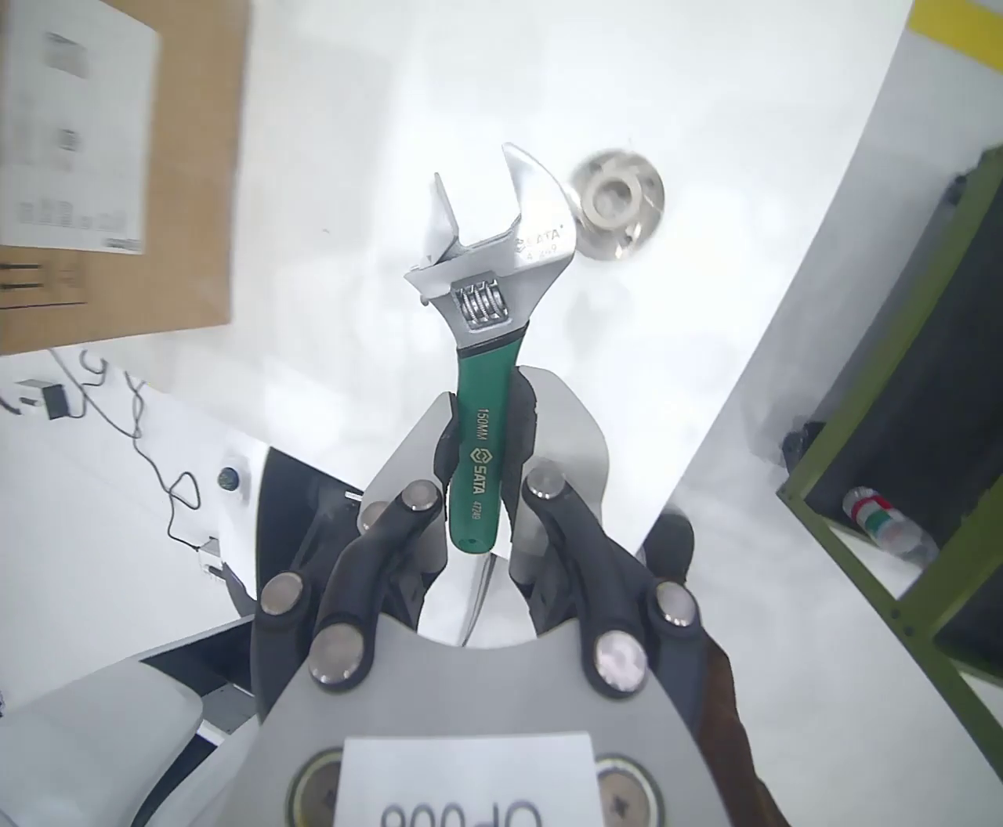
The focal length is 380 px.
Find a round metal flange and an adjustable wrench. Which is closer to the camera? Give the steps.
Round metal flange: at (616, 204), depth ≈ 20.1 cm
Adjustable wrench: at (491, 315), depth ≈ 10.0 cm
Depths: 10.0 < 20.1
Answer: adjustable wrench
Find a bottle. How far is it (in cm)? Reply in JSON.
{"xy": [881, 519], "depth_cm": 56.1}
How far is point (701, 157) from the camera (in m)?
0.19
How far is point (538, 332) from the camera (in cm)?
24.4
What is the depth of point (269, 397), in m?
0.32
